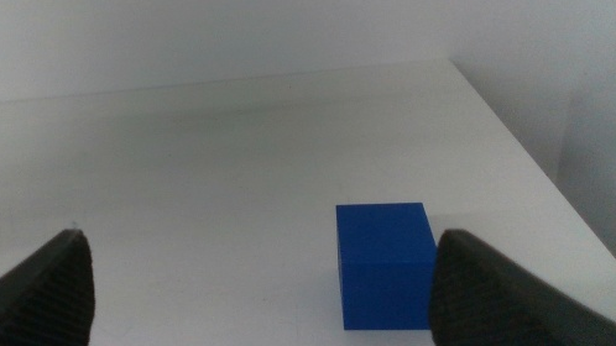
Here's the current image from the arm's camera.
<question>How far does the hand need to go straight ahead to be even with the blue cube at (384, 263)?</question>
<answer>0.145 meters</answer>
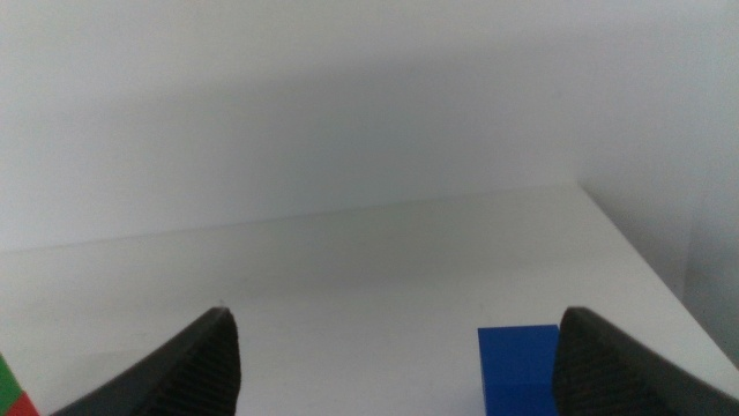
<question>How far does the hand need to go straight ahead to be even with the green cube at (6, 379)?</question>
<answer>0.174 meters</answer>
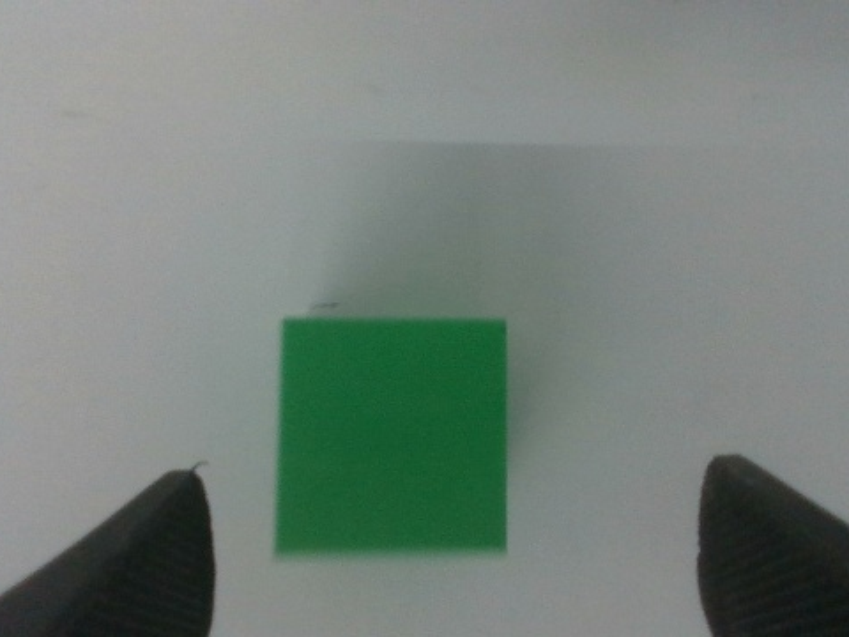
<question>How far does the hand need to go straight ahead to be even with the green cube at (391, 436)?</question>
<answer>0.051 meters</answer>
